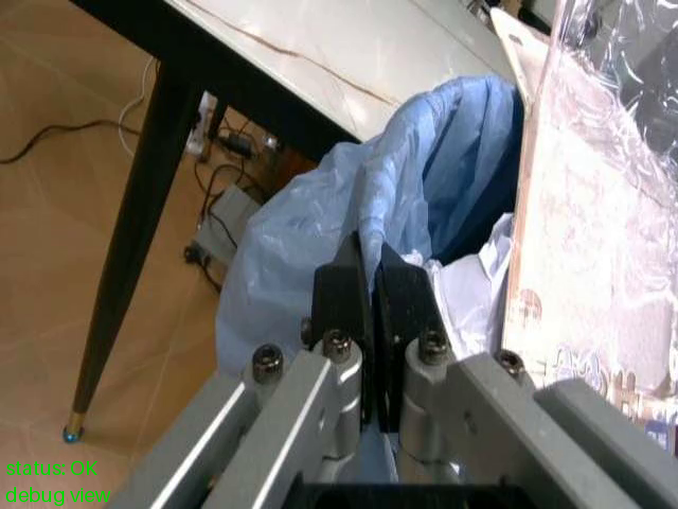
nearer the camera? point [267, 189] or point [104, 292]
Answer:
Point [104, 292]
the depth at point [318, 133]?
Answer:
0.281 m
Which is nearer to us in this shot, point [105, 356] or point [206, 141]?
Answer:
Point [105, 356]
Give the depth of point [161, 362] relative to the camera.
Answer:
0.860 m
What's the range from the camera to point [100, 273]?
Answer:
0.880 m
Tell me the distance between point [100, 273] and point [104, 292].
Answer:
0.482 m
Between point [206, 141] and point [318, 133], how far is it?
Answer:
1.036 m
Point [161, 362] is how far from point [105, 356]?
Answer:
0.298 m
